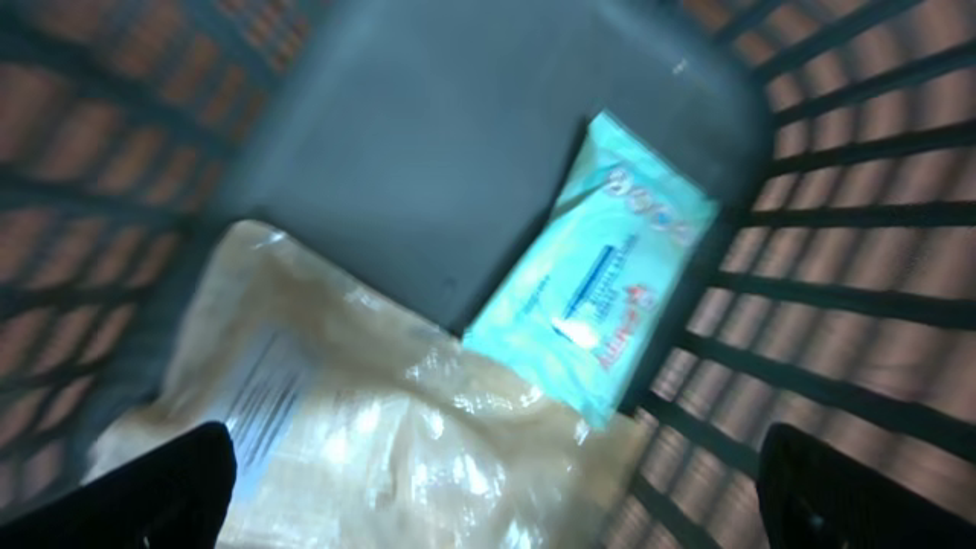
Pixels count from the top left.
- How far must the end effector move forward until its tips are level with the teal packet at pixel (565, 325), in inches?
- 5.2 inches
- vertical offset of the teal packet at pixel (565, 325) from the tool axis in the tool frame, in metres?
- 0.054 metres down
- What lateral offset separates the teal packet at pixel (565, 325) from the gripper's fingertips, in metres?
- 0.036 metres to the right
